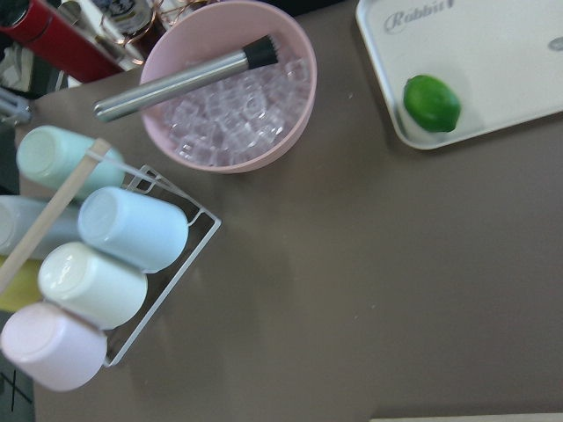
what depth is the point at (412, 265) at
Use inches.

17.5 in.

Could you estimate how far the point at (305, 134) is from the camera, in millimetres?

500 mm.

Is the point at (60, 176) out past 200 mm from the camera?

Yep.

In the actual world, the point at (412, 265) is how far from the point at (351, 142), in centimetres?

15.8 cm.

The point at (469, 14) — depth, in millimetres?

480 mm.

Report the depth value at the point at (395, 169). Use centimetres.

46.8 cm.

